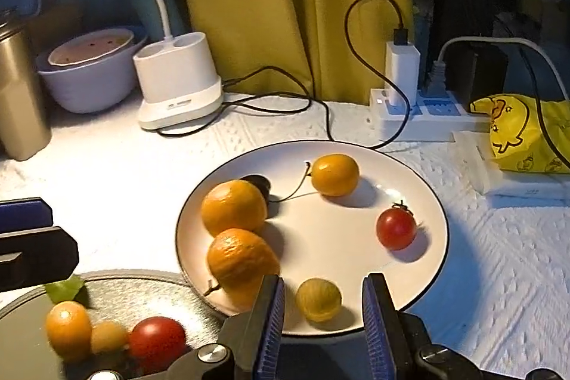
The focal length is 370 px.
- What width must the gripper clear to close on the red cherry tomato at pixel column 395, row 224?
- 2.6 cm
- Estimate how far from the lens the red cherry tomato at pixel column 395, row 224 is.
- 23.2 cm
